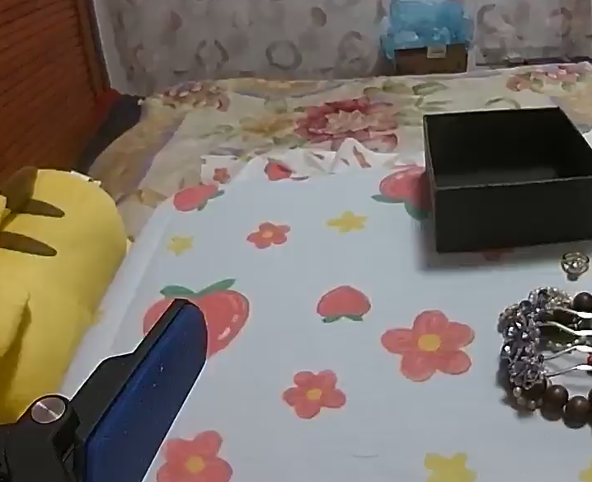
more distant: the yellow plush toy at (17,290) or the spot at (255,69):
The spot at (255,69)
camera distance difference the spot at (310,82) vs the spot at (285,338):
116 centimeters
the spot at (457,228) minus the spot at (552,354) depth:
8 centimeters
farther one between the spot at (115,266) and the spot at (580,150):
The spot at (115,266)
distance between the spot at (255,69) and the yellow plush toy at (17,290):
187 centimeters
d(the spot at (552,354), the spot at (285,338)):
17 centimeters
